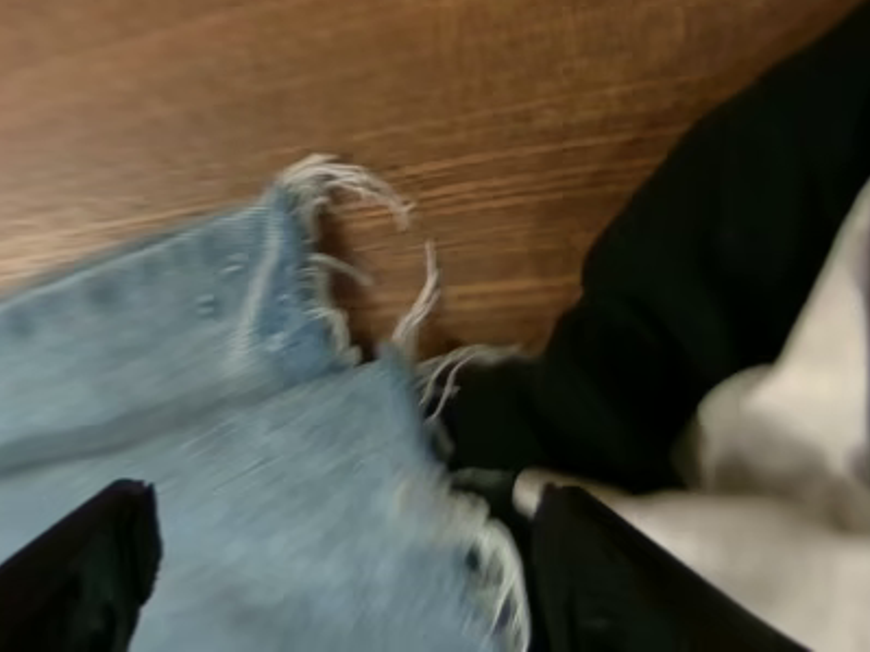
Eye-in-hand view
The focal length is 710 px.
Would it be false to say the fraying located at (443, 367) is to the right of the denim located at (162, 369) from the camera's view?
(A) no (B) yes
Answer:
A
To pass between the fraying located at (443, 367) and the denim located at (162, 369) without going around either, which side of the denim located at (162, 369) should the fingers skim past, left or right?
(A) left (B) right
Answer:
B
